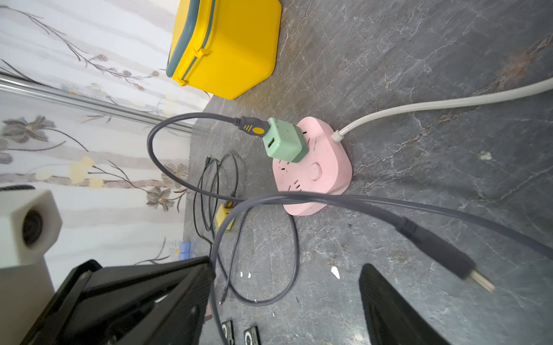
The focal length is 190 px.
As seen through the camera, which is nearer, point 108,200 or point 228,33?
point 228,33

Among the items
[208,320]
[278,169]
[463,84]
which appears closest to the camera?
[463,84]

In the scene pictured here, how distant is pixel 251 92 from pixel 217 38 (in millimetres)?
143

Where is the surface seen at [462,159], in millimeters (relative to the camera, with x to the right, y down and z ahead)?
(135, -6, 143)

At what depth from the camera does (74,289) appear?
13.1 cm

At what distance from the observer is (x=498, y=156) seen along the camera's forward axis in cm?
13.0

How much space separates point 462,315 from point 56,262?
2.950ft

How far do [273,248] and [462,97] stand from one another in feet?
0.890

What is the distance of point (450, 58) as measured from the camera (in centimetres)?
15.8

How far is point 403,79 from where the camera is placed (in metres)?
0.184

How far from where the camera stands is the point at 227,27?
30.3cm

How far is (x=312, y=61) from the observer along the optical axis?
0.287m

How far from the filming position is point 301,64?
1.005ft

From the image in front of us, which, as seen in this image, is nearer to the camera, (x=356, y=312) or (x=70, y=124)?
(x=356, y=312)

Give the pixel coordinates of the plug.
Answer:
(449, 262)

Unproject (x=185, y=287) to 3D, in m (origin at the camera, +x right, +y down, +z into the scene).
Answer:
(-0.038, 0.044, 0.077)

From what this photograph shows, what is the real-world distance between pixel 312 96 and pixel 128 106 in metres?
0.790

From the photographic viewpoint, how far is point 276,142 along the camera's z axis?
20.1cm
